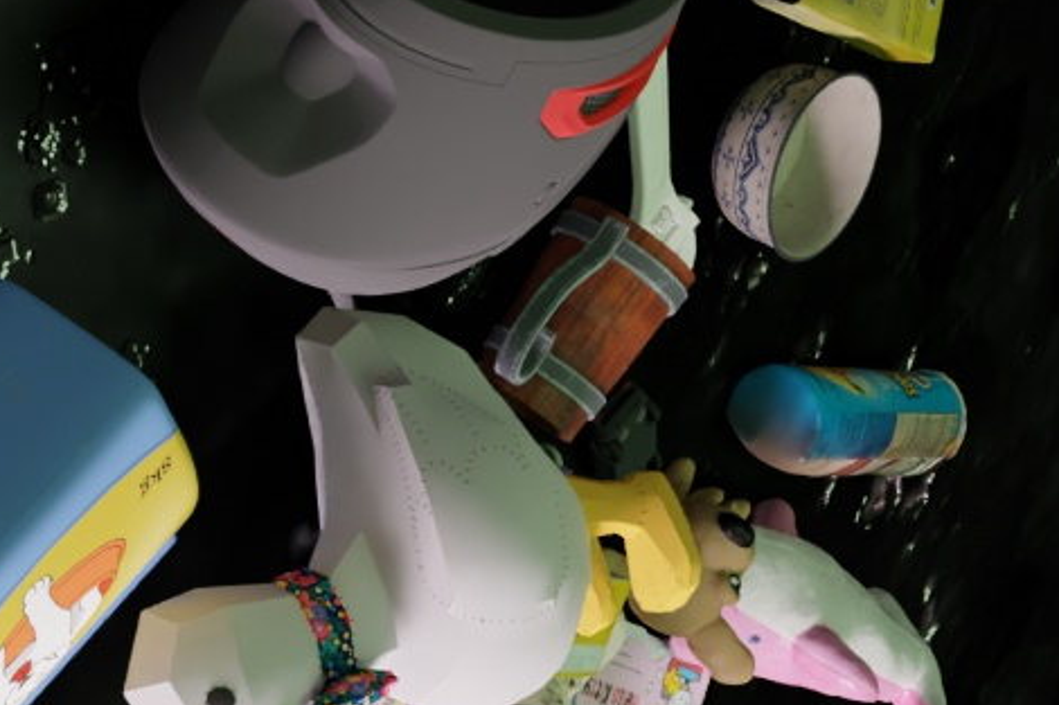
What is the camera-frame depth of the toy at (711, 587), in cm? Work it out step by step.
Edge pixels: (680, 459), (738, 685)
Real span across the view ≈ 14.5 cm
Span in pixels = sqrt((738 - 680)^2 + (685 - 459)^2) = 233 px
Focal length ≈ 2070 px
Distance from the camera = focal length * real span / span in pixels = 2070 * 14.5 / 233 = 128.8 cm
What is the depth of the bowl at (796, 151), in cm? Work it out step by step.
Edge pixels: (795, 63), (795, 262)
Real span across the view ≈ 11.8 cm
Span in pixels = 262 - 63 = 199 px
Distance from the camera = focal length * real span / span in pixels = 2070 * 11.8 / 199 = 122.7 cm
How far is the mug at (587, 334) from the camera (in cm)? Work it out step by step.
Edge pixels: (646, 229), (513, 404)
Real span across the view ≈ 11.7 cm
Span in pixels = sqrt((646 - 513)^2 + (404 - 229)^2) = 220 px
Distance from the camera = focal length * real span / span in pixels = 2070 * 11.7 / 220 = 110.1 cm
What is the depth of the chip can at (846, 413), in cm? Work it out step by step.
Edge pixels: (728, 418), (967, 428)
Real span across the view ≈ 16.6 cm
Span in pixels = sqrt((967 - 728)^2 + (428 - 418)^2) = 239 px
Distance from the camera = focal length * real span / span in pixels = 2070 * 16.6 / 239 = 143.8 cm
